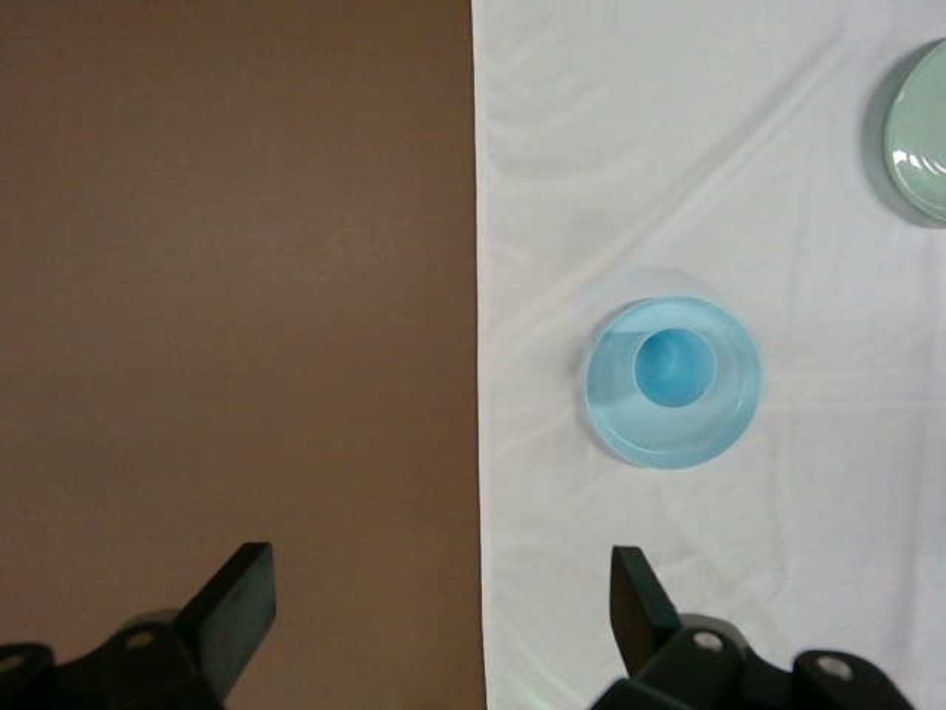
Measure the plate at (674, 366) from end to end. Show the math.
True size ≈ 18.6 cm
Endpoints: (586, 382), (760, 382)
Size in pixels = 760 - 586 = 174 px
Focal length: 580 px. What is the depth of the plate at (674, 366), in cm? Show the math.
Depth = focal length * true size / size in pixels = 580 * 18.6 / 174 = 62.0 cm
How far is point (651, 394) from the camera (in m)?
0.593
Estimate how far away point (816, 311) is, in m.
0.605
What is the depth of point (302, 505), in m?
0.637
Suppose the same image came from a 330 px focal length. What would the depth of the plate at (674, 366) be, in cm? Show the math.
Depth = focal length * true size / size in pixels = 330 * 18.6 / 174 = 35.3 cm
